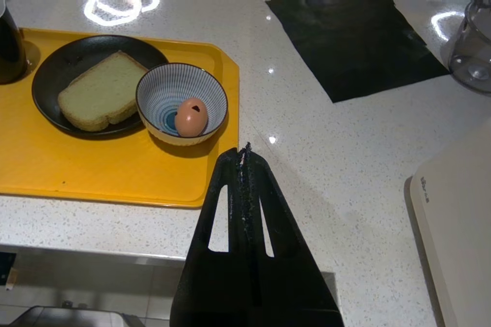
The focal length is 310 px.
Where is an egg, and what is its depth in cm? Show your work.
Position in the image: (191, 116)
Edges: (191, 98), (191, 137)
Size in pixels = 137 - 98 = 39 px
True size ~ 4.6 cm
Distance = focal length * true size / size in pixels = 310 * 4.6 / 39 = 36.6 cm
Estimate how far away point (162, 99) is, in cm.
39.7
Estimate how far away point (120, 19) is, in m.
0.535
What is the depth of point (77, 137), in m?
0.406
